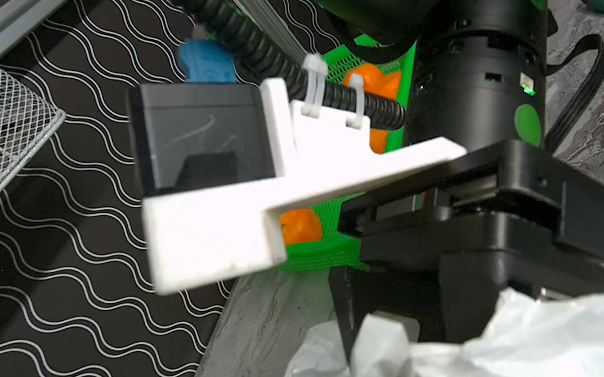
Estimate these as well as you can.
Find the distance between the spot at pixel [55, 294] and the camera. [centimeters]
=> 50.7 centimeters.
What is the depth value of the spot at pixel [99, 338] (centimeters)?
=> 52.8 centimeters.
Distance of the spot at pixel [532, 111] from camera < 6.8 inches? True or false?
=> True.
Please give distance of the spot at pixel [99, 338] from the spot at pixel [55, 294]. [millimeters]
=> 73 millimeters.
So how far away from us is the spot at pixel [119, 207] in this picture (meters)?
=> 0.572 meters.
